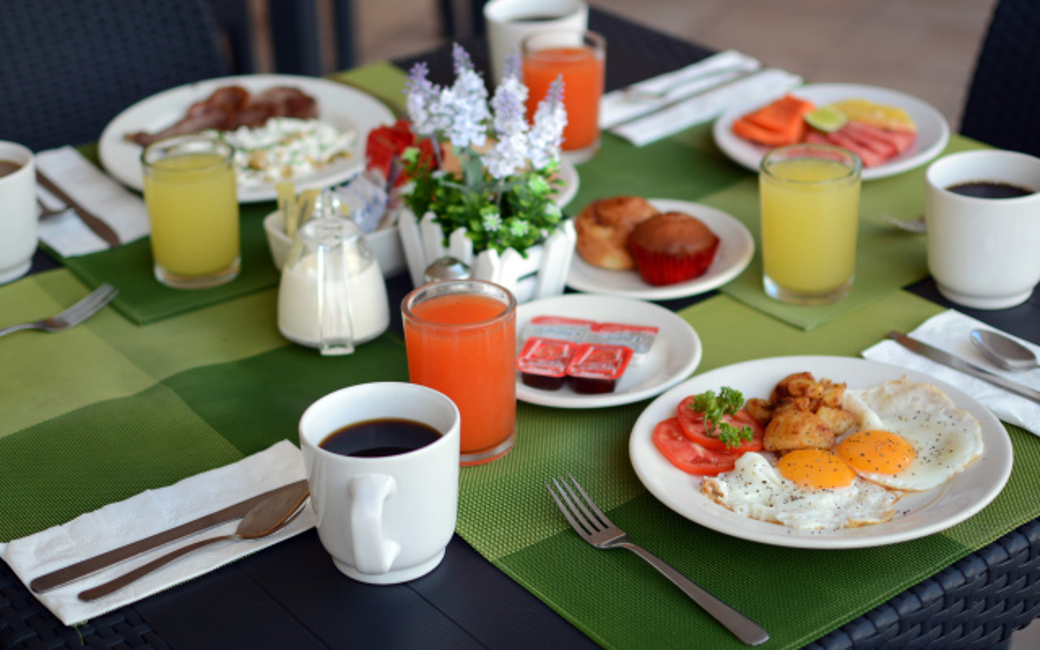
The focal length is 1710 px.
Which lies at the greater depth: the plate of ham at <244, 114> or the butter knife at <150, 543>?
I think the plate of ham.
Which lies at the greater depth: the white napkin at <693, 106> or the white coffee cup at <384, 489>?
I think the white napkin.
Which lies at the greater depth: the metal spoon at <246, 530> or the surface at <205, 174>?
I think the surface at <205, 174>.
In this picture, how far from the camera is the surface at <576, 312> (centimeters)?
That's 121.9 cm.
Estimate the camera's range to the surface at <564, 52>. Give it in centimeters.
It's 150.1 cm away.
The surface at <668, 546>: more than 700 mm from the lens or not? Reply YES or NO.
YES
